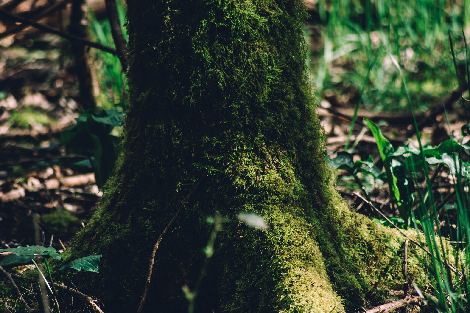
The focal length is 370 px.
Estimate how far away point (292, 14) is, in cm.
62.3
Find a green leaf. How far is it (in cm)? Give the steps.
Position in the image: (385, 158)
Edges: (372, 122), (399, 205)
Size in the image = √((399 - 372)² + (205 - 122)²) = 87 px
Physical size ≈ 17.1 cm
Distance = focal length · physical size / size in the image = 370 · 17.1 / 87 = 72.7 cm
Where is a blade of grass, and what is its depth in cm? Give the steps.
Position in the image: (359, 104)
Edges: (344, 150), (378, 54)
Size in the image = √((378 - 344)² + (150 - 54)²) = 102 px
Physical size ≈ 23.1 cm
Distance = focal length · physical size / size in the image = 370 · 23.1 / 102 = 83.8 cm
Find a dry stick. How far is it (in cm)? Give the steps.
Position in the image: (404, 234)
Edges: (353, 193), (459, 274)
Size in the image = √((459 - 353)² + (274 - 193)²) = 133 px
Physical size ≈ 20.8 cm
Distance = focal length · physical size / size in the image = 370 · 20.8 / 133 = 57.9 cm
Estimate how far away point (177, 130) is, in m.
0.590
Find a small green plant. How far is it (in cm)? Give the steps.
Position in the image: (95, 140)
Edges: (90, 110), (102, 186)
Size in the image = √((102 - 90)² + (186 - 110)²) = 77 px
Physical size ≈ 17.7 cm
Distance = focal length · physical size / size in the image = 370 · 17.7 / 77 = 85.1 cm
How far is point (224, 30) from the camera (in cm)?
57.3
